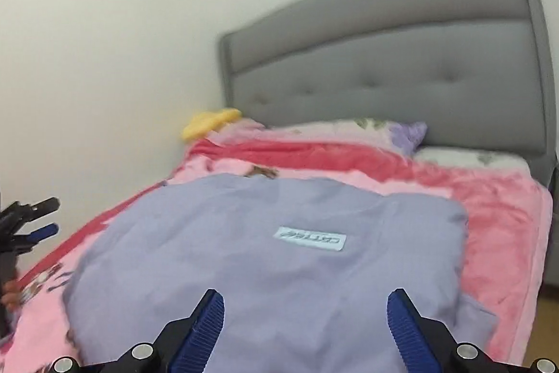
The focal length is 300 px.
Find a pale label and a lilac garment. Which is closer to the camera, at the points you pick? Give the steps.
Pale label: at (309, 237), depth: about 22.2 cm
Lilac garment: at (287, 281), depth: about 18.9 cm
Depths: 18.9 < 22.2
Closer: lilac garment
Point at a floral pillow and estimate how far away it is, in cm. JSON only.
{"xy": [383, 130], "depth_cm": 84.9}
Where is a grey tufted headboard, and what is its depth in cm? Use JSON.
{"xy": [403, 56], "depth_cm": 83.8}
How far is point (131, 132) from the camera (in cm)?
121.4
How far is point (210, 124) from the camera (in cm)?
129.2
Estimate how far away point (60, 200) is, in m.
0.996
